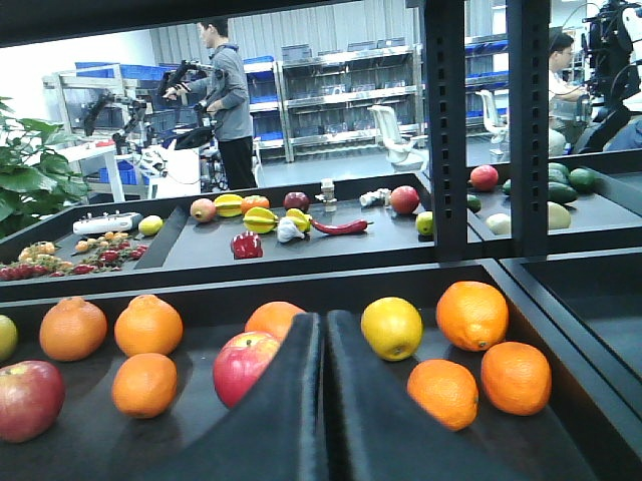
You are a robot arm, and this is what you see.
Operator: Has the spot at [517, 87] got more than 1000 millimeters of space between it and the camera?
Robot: no
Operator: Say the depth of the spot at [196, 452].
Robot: 6.4 centimeters
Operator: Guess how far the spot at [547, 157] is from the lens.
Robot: 75.7 centimeters
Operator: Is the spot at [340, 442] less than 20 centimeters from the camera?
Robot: yes
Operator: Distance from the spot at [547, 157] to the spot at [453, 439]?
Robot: 77.4 centimeters
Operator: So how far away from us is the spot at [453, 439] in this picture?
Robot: 6.9 centimeters
